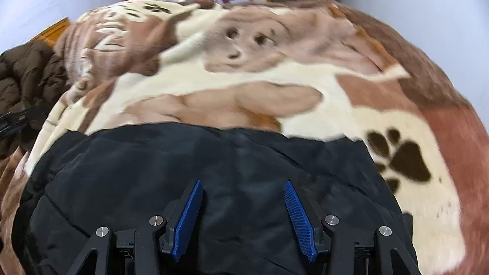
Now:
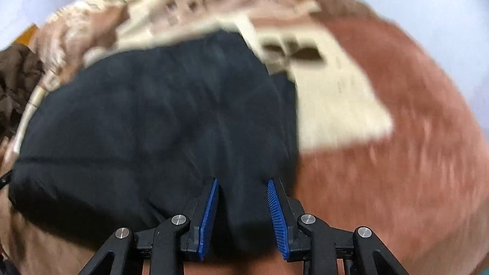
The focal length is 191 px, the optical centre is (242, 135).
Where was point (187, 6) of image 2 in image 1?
[252, 39]
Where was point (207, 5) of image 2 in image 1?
[277, 44]
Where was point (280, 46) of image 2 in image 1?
[384, 138]
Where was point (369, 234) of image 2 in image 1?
on the gripper
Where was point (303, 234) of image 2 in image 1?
on the gripper
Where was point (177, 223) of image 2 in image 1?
on the gripper
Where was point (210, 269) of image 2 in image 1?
out of view
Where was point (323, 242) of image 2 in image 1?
on the gripper
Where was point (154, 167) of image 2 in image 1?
out of view
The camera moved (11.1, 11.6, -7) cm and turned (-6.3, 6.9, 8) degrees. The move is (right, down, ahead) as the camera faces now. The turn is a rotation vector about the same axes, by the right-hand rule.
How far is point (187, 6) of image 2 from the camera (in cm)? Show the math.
Match in image 1: (252, 39)
Lens distortion: too large to triangulate
Depth by eye ≈ 48.2 cm
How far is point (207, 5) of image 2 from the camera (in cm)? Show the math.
Match in image 1: (277, 44)
Lens distortion: too large to triangulate
Depth by eye ≈ 48.4 cm
